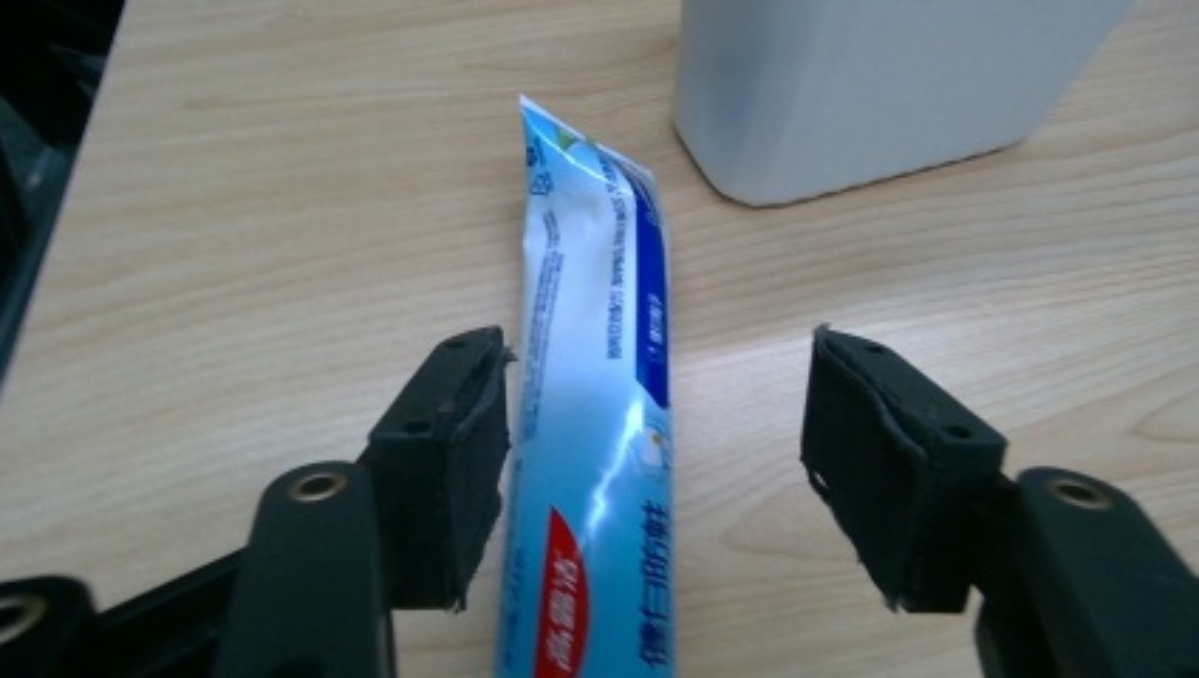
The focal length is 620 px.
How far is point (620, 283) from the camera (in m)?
0.166
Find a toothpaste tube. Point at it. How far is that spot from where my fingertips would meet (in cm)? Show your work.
Where the fingertips would meet: pixel (652, 380), depth ≈ 11.4 cm
Toothpaste tube: pixel (589, 572), depth ≈ 12.7 cm
Ahead = object depth - fingertip depth = 12.7 - 11.4 = 1.3 cm
Right of the fingertips ≈ -1.2 cm
Down from the fingertips ≈ 4.1 cm
Total distance = √(ahead² + right² + down²) = √(1.3² + (-1.2)² + 4.1²) = 4.5 cm
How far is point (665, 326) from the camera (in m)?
0.162
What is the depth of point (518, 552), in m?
0.134
